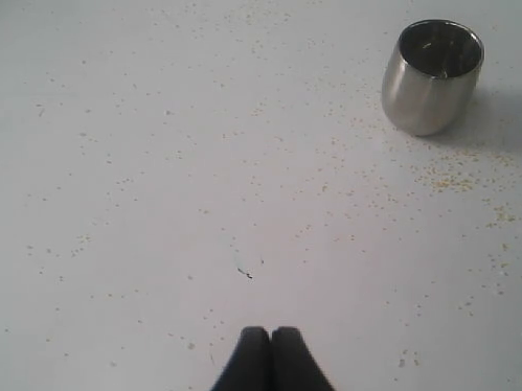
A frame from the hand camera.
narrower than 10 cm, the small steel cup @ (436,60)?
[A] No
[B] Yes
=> B
